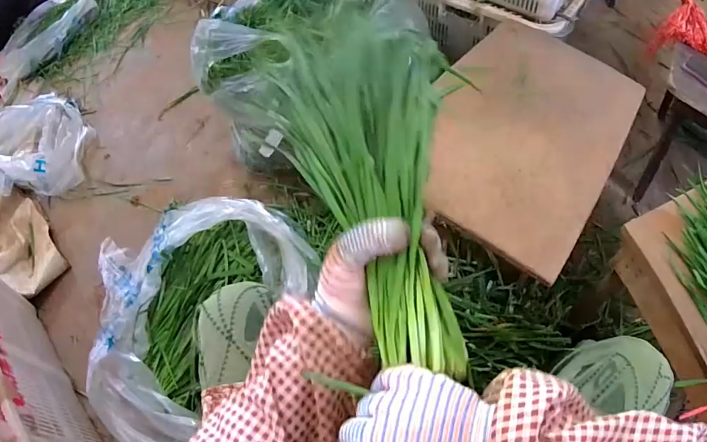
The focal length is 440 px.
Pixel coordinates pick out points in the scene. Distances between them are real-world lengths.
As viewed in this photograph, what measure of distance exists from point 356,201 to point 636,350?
383 mm

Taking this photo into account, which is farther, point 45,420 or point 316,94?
point 45,420

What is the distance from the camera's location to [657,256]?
507 millimetres

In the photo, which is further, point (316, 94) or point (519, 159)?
point (519, 159)

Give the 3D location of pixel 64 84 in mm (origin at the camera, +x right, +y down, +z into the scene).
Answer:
(-1278, -618, 1551)

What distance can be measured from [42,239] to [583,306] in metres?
1.47

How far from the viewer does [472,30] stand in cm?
99.0

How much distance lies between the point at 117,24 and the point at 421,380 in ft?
7.28

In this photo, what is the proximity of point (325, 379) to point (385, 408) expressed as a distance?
7.5cm

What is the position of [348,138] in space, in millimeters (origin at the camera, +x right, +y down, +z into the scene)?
(-4, -68, 356)

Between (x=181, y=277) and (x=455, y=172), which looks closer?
(x=455, y=172)

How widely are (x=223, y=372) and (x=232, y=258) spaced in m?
0.47

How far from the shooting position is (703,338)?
44.0 cm

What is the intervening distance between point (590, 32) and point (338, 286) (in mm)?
1611

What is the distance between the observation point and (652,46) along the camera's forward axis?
1.42 metres

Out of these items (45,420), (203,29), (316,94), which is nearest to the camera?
(316,94)

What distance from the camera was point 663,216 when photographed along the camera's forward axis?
1.762ft

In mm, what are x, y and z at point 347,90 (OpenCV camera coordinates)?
(-6, -117, 378)

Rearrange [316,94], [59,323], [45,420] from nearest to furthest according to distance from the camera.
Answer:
[316,94] < [45,420] < [59,323]

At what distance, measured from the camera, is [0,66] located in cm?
177.2

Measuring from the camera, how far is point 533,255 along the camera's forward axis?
57.8 cm

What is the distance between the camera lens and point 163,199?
1.17m

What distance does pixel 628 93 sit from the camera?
0.79 m
